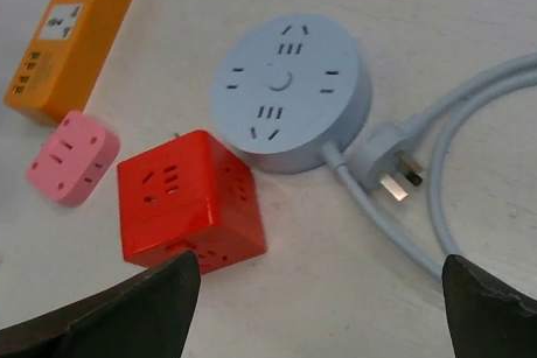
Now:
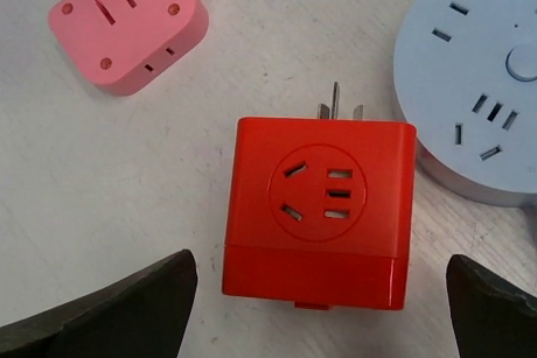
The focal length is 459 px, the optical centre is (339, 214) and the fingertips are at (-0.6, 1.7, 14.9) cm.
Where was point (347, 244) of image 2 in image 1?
[180, 202]
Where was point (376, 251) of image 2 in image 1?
[196, 199]
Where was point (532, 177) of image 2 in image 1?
[300, 136]
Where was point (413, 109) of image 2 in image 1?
[227, 131]
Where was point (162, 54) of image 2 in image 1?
[93, 168]
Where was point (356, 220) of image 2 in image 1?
[182, 188]
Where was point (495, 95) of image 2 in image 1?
[268, 103]
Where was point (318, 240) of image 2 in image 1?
[165, 207]
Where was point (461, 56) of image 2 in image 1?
[244, 92]
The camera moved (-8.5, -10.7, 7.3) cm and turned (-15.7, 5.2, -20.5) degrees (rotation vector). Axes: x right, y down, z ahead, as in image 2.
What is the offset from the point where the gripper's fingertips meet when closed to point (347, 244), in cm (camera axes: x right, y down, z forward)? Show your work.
In image 1: (180, 202)
Lens distortion: small
Corrected for the turn = (180, 202) rotated by (15.7, -5.2, 20.5) degrees = (160, 1)
Shift in y = 1 - 244 = -243 px
Pixels from centre = 1 - 214 = -213 px
Depth = (focal length * move down - pixels from centre * move ahead) / shift = (459 * (-10.7) - (-213) * 7.3) / (-243) = (-4911.3 - (-1554.9)) / (-243) = -3356.4 / (-243) = 13.8 cm
Right of the camera = (x - centre x) * depth / focal length = (347 - 339) * 13.8 / 459 = 0.2 cm
Down from the camera = (y - centre y) * depth / focal length = (244 - 214) * 13.8 / 459 = 0.9 cm
Offset = (right, down, depth) - fingertips = (0.2, 0.9, 13.8) - (-0.6, 1.7, 14.9) = (0.8, -0.8, -1.1) cm
Between the fingers? maybe
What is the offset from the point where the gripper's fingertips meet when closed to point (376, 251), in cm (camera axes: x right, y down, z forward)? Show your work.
In image 1: (196, 199)
Lens distortion: small
Corrected for the turn = (196, 199) rotated by (15.7, -5.2, 20.5) degrees = (178, 5)
Shift in y = 5 - 251 = -246 px
Pixels from centre = 5 - 214 = -209 px
Depth = (focal length * move down - pixels from centre * move ahead) / shift = (459 * (-10.7) - (-209) * 7.3) / (-246) = (-4911.3 - (-1525.7)) / (-246) = -3385.6 / (-246) = 13.8 cm
Right of the camera = (x - centre x) * depth / focal length = (376 - 339) * 13.8 / 459 = 1.1 cm
Down from the camera = (y - centre y) * depth / focal length = (251 - 214) * 13.8 / 459 = 1.1 cm
Offset = (right, down, depth) - fingertips = (1.1, 1.1, 13.8) - (-0.6, 1.7, 14.9) = (1.7, -0.6, -1.1) cm
Between the fingers? maybe
